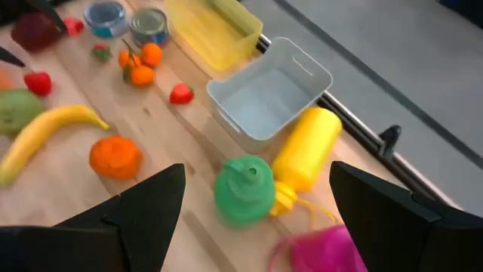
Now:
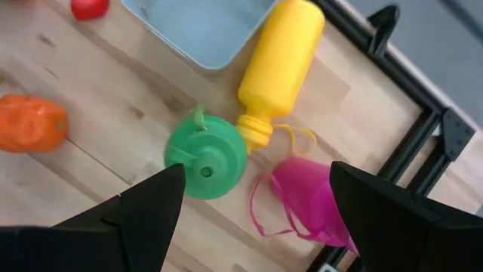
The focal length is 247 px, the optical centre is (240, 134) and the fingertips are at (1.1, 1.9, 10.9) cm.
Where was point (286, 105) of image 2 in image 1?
[310, 179]
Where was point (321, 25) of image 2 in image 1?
[338, 128]
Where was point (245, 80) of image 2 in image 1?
[279, 156]
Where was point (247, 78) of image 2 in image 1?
[280, 154]
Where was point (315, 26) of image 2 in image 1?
[334, 128]
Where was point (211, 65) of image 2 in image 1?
[257, 137]
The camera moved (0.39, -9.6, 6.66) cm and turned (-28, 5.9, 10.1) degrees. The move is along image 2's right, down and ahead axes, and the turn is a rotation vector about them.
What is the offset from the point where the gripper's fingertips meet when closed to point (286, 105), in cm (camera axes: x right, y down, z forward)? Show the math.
Match in image 1: (310, 179)
Lens distortion: small
Without the rotation = (310, 179) rotated by (28, -5.9, -10.1) degrees = (281, 45)
Parallax in y = 45 - 105 = -60 px
Pixels from centre = 45 - 134 = -89 px
Depth = (focal length * move down - pixels from centre * move ahead) / parallax = (247 * (-9.6) - (-89) * 6.66) / (-60) = (-2371.2 - (-592.74)) / (-60) = -1778.46 / (-60) = 29.6 cm
Right of the camera = (x - centre x) * depth / focal length = (286 - 240) * 29.6 / 247 = 5.5 cm
Down from the camera = (y - centre y) * depth / focal length = (105 - 134) * 29.6 / 247 = -3.5 cm
Offset = (right, down, depth) - fingertips = (5.5, -3.5, 29.6) - (1.1, 1.9, 10.9) = (4.4, -5.4, 18.7) cm
Would closing now pinch that exact spot? no
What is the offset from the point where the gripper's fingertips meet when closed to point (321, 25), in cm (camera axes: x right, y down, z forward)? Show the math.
Match in image 1: (338, 128)
Lens distortion: small
Without the rotation = (338, 128) rotated by (28, -5.9, -10.1) degrees = (308, -20)
Parallax in y = -20 - 25 = -45 px
Pixels from centre = -20 - 134 = -154 px
Depth = (focal length * move down - pixels from centre * move ahead) / parallax = (247 * (-9.6) - (-154) * 6.66) / (-45) = (-2371.2 - (-1025.64)) / (-45) = -1345.56 / (-45) = 29.9 cm
Right of the camera ~ 9.8 cm
Down from the camera ~ -13.3 cm
Offset = (right, down, depth) - fingertips = (9.8, -13.3, 29.9) - (1.1, 1.9, 10.9) = (8.7, -15.2, 19.0) cm
Would closing now pinch that exact spot? no
